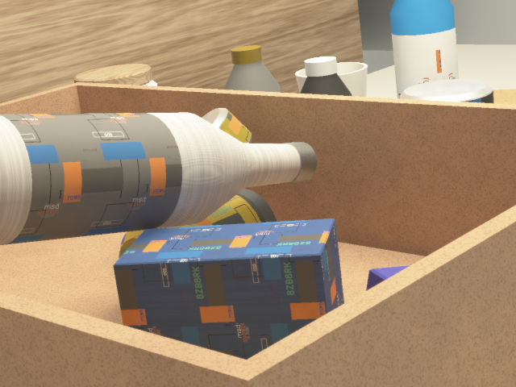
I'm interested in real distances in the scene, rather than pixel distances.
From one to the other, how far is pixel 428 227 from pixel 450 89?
0.12m

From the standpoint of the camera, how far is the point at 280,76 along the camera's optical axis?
1.71 meters

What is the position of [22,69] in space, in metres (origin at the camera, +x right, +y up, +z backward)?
(-0.293, 0.154, -1.357)

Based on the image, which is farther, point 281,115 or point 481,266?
point 281,115

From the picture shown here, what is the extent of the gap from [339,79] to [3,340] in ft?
1.93

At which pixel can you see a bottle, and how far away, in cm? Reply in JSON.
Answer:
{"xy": [127, 172], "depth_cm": 65.5}

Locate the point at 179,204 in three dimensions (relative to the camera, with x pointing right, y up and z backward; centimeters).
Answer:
(-5.0, -0.7, -69.3)

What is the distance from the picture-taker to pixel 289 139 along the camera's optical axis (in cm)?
87.6

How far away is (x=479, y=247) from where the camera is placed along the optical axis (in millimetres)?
490

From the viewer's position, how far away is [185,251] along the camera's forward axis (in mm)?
649

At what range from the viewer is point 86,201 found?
63.8cm

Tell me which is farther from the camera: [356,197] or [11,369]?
[356,197]

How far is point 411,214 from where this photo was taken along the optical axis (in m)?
0.81

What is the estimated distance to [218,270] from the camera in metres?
0.63

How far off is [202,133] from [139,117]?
1.75 inches

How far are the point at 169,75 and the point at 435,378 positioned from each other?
111.2cm

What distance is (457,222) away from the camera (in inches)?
31.00

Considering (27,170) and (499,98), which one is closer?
(27,170)
